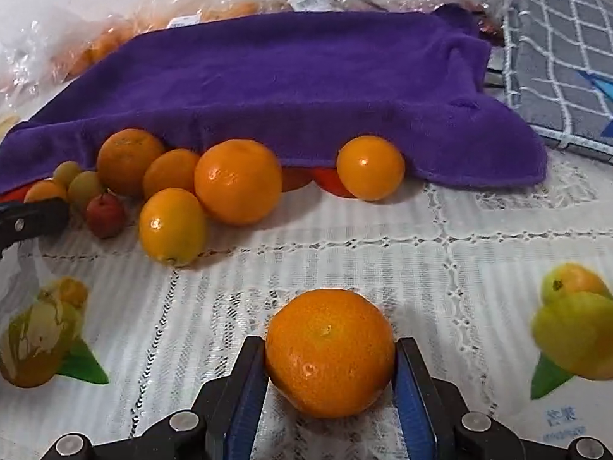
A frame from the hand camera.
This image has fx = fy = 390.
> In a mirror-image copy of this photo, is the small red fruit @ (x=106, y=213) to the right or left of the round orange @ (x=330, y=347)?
Right
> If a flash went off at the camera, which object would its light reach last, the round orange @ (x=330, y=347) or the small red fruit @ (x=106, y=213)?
The small red fruit
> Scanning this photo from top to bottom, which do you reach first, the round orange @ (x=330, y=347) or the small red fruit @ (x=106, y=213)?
The small red fruit
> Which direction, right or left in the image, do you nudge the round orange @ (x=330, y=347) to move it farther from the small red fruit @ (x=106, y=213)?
Right
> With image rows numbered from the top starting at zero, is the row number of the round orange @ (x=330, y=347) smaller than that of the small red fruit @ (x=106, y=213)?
No
